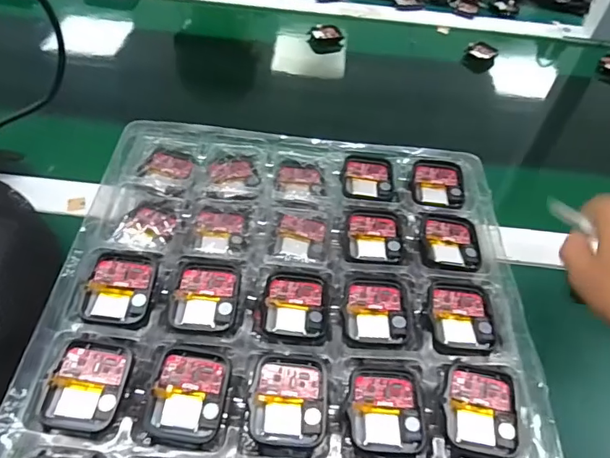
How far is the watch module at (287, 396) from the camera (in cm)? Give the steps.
Edges: (287, 358), (287, 447)
Physical size ≈ 4.4 cm
Size in the image = 447 − 358 = 89 px
Focal length ≈ 480 px
Depth = focal length × physical size / size in the image = 480 × 4.4 / 89 = 23.7 cm
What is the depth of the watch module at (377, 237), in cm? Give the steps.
Edges: (347, 239), (400, 239)
Physical size ≈ 3.5 cm
Size in the image = 400 − 347 = 53 px
Depth = focal length × physical size / size in the image = 480 × 3.5 / 53 = 31.7 cm
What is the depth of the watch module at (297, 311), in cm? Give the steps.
Edges: (294, 277), (294, 337)
Physical size ≈ 3.5 cm
Size in the image = 337 − 277 = 60 px
Depth = focal length × physical size / size in the image = 480 × 3.5 / 60 = 28.0 cm
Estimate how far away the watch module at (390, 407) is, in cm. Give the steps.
Edges: (385, 372), (385, 453)
Physical size ≈ 4.1 cm
Size in the image = 453 − 372 = 81 px
Depth = focal length × physical size / size in the image = 480 × 4.1 / 81 = 24.3 cm
